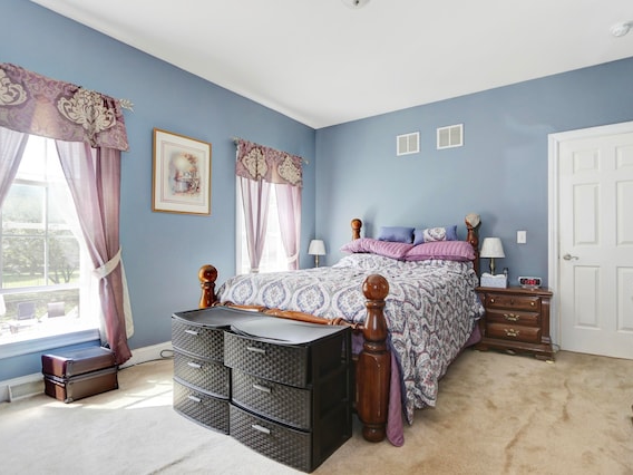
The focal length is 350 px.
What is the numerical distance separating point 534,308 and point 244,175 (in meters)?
3.27

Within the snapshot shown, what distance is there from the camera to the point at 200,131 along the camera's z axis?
3.62 metres

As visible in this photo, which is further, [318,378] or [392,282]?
[392,282]

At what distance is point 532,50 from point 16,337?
4.69 m

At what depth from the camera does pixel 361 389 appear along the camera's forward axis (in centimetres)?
183

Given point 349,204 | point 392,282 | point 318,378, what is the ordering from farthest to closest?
point 349,204 → point 392,282 → point 318,378

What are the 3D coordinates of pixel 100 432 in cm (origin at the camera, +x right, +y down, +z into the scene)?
(-121, 110, 201)

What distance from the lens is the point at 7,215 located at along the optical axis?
254cm

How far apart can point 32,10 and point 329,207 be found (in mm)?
3552

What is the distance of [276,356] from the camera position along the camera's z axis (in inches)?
66.5

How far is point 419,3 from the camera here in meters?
2.42

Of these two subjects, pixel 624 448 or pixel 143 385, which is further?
pixel 143 385

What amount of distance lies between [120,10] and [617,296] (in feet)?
15.8

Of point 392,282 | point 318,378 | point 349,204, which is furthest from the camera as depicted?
point 349,204

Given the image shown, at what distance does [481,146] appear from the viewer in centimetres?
382

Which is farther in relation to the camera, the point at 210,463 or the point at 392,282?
the point at 392,282

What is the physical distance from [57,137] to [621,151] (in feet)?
15.5

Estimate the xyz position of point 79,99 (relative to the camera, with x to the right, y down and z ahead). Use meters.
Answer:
(-1.78, -1.04, 2.70)

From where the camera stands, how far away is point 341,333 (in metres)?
1.84

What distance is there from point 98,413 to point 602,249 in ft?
14.1

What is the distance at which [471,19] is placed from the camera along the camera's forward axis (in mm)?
2572

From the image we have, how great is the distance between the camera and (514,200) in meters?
3.61

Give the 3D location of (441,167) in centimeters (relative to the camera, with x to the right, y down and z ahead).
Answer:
(151, -84, 410)
